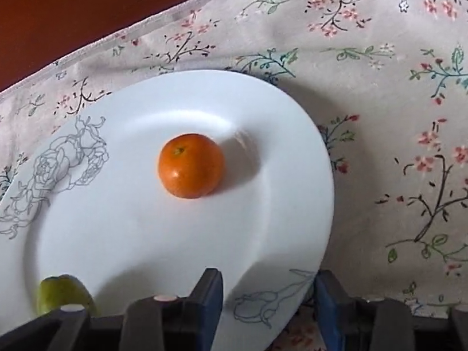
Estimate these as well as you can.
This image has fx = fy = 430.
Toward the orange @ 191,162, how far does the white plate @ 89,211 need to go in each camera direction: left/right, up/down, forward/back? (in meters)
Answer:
right: 0.065, up: 0.026, back: 0.030
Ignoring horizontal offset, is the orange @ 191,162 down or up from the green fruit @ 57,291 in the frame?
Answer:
up
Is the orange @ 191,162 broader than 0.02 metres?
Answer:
yes
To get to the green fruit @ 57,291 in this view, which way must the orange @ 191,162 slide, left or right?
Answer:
left
